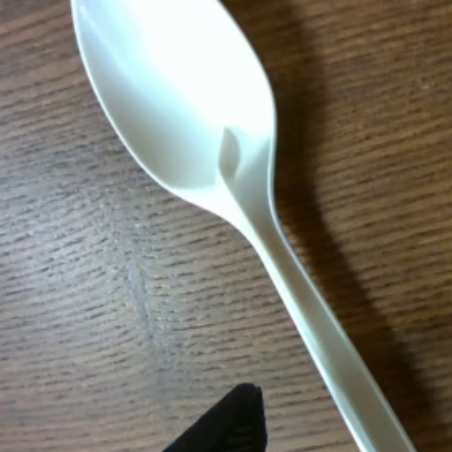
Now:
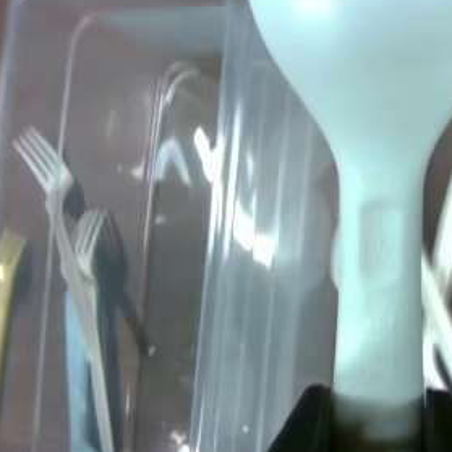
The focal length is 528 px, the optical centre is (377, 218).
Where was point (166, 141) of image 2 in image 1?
out of view
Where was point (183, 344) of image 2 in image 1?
out of view
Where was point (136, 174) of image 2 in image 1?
out of view
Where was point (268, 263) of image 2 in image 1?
out of view
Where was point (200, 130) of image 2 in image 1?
out of view
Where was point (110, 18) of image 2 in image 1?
out of view
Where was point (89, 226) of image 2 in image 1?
out of view
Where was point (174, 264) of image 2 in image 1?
out of view
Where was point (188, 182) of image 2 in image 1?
out of view
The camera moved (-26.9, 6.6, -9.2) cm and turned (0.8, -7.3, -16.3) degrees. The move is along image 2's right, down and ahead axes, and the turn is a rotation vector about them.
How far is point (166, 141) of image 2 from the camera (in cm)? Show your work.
Same point in image 1: out of view, so can't triangulate
Estimated depth ≈ 33.9 cm
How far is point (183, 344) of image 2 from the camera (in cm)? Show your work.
Same point in image 1: out of view, so can't triangulate
Estimated depth ≈ 33.0 cm
